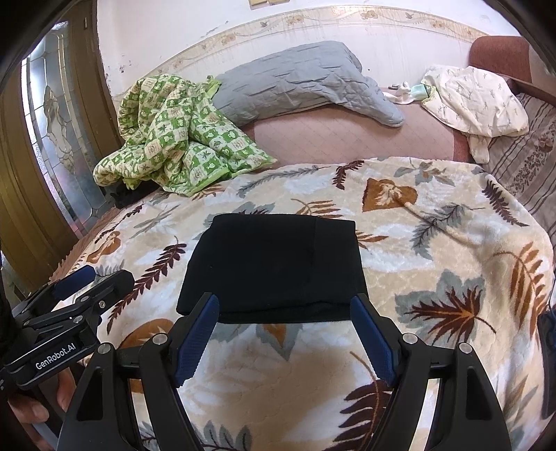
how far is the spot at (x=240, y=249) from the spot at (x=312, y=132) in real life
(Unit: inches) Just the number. 18.1
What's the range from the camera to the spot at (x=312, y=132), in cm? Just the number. 56.4
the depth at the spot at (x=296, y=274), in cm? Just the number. 23.2
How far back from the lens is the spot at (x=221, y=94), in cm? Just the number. 56.4
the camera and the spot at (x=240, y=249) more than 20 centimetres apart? yes
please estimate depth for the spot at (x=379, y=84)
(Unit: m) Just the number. 0.611
